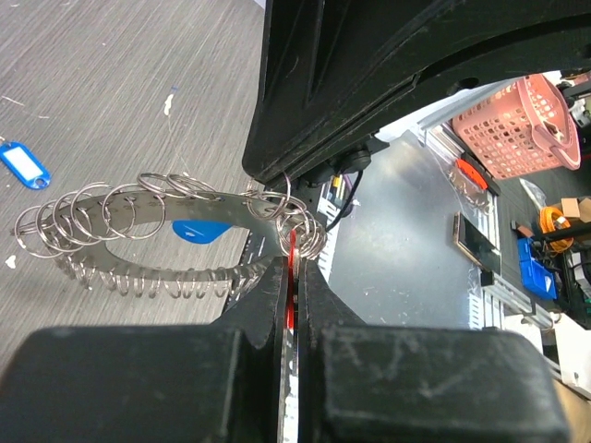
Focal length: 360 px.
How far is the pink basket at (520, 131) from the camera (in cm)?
85.1
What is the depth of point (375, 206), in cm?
60.5
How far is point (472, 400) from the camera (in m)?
0.030
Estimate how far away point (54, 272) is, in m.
0.314
